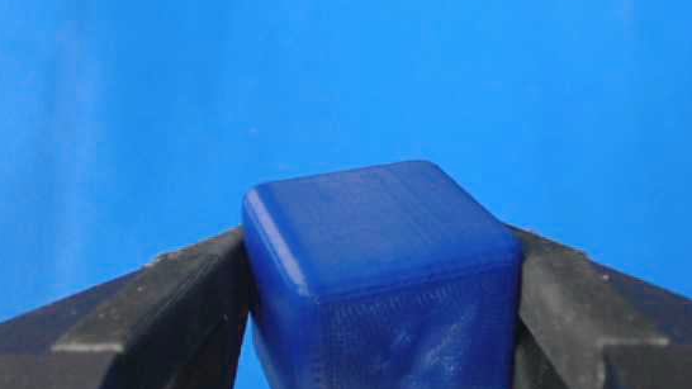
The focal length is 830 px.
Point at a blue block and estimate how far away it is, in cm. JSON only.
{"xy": [387, 275], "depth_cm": 12.4}
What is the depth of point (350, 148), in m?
0.344
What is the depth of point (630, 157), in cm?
35.9
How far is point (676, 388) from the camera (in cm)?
8.1
